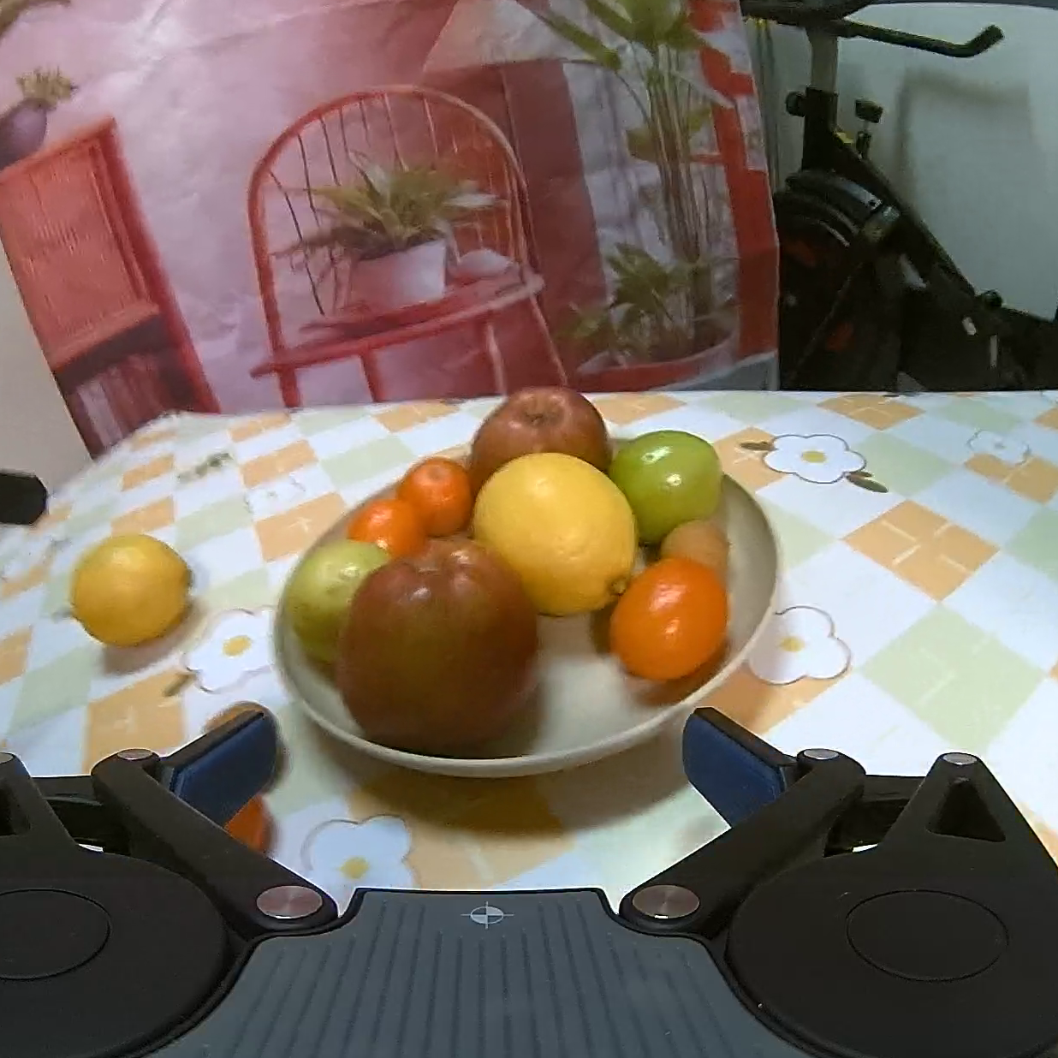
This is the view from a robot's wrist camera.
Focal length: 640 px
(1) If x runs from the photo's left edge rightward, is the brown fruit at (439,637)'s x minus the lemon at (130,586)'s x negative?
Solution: No
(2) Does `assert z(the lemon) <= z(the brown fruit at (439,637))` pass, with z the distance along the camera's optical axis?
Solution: No
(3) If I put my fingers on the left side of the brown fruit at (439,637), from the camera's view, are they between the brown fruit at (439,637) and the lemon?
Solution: Yes
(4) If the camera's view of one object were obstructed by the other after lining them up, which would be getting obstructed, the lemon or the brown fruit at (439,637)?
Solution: The lemon
